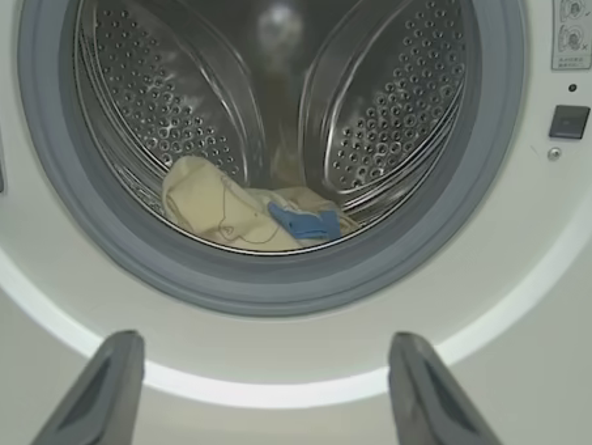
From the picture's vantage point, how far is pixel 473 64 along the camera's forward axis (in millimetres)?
419

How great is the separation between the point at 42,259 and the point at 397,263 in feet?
0.874

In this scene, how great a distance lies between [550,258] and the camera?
45.8 cm

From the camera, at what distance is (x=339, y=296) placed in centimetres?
48.9

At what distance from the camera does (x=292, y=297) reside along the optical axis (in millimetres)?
493

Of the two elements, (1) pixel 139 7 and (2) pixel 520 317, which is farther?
(1) pixel 139 7

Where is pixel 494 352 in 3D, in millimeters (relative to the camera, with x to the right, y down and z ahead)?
(148, 98, 480)

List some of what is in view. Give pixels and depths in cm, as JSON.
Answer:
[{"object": "black latch socket", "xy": [570, 123], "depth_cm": 42.2}]

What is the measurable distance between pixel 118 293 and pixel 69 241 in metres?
0.055

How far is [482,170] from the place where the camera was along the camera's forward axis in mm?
436

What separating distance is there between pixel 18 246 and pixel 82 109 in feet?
0.376

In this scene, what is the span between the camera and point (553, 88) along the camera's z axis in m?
0.414

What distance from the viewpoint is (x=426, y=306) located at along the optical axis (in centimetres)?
48.9

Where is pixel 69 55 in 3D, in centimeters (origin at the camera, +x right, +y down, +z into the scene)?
(-14.9, -11.0, 42.4)

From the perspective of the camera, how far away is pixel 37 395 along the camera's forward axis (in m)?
0.515

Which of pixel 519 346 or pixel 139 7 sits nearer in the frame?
pixel 519 346

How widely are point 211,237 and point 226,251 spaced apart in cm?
4.1
